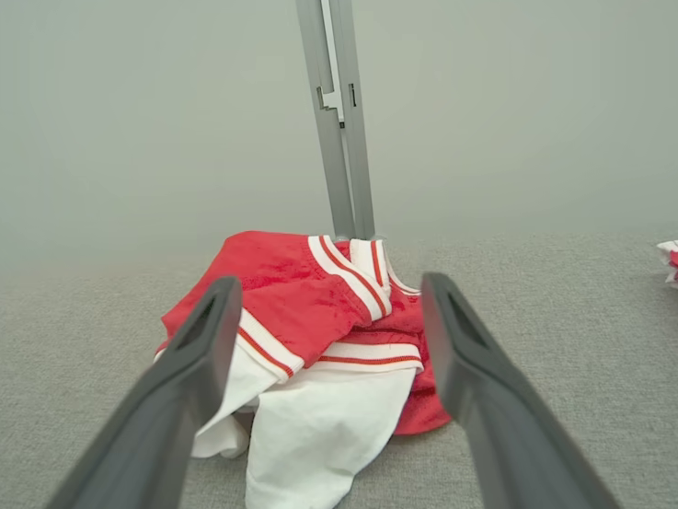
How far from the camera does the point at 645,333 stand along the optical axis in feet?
1.000

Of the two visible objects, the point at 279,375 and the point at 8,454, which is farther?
the point at 8,454

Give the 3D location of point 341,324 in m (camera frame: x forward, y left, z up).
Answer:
(0.263, -0.002, -0.040)

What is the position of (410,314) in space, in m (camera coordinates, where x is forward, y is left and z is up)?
(0.282, -0.044, -0.037)

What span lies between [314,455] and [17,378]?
0.274 meters

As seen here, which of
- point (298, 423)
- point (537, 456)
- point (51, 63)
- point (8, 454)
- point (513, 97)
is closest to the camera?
point (537, 456)

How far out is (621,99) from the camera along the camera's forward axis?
657 millimetres

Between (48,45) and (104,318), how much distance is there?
628 millimetres

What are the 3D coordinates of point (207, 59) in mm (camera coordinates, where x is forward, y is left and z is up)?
(732, 215, 319)

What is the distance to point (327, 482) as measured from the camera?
0.233 m

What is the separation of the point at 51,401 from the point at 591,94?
744mm

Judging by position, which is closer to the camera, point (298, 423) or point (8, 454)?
point (298, 423)

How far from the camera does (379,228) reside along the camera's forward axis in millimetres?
802

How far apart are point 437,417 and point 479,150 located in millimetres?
557

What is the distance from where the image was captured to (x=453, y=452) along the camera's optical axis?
9.57 inches

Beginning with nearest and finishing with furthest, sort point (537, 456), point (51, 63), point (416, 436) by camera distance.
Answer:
point (537, 456), point (416, 436), point (51, 63)

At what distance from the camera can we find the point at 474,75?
2.210ft

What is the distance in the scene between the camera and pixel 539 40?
640 millimetres

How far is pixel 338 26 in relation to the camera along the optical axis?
0.676m

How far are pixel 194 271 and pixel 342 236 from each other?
39.4 centimetres

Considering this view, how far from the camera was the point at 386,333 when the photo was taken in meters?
0.283

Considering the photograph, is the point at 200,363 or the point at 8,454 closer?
the point at 200,363

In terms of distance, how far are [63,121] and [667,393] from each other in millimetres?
960
